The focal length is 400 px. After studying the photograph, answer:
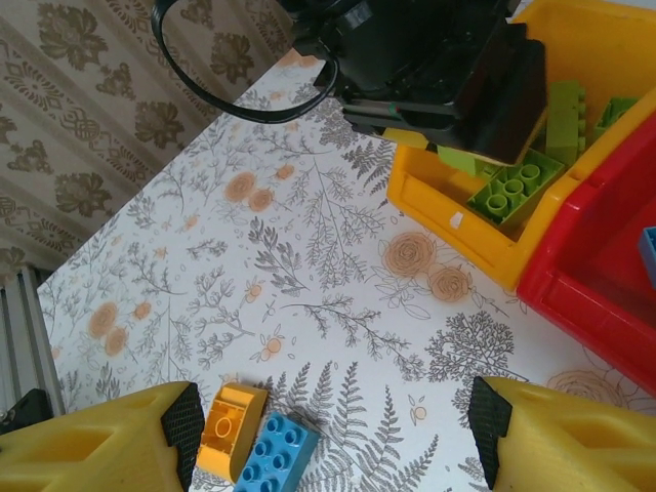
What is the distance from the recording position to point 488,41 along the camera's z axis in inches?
6.13

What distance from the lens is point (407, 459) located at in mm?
242

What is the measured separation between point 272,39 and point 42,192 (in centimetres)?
38.0

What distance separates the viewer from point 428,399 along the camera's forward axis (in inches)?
10.03

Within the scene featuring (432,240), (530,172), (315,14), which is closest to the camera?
(315,14)

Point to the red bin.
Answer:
[585, 277]

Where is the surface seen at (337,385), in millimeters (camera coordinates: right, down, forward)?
(5, 99, 283)

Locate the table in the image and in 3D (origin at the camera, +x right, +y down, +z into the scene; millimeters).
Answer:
(308, 268), at (-20, 19, 347)

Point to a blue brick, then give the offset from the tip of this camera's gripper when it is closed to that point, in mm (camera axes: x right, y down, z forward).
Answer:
(277, 450), offset (-36, 97, 165)

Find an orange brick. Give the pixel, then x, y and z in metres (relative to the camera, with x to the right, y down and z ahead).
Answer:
[232, 425], at (-0.069, 0.125, 0.276)

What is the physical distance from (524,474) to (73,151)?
59.5 cm

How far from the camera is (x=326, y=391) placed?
0.934 feet

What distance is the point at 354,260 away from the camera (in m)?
0.331

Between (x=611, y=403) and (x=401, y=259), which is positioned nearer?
(x=611, y=403)

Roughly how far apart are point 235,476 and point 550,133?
31.9cm

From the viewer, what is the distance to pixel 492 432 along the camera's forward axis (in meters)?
0.082

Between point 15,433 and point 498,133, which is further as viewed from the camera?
point 498,133

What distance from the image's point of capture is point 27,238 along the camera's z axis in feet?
1.731

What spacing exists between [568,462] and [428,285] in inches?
9.41

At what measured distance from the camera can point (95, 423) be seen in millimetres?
70

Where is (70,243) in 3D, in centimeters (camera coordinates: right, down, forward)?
(-37.3, -0.3, 56.6)
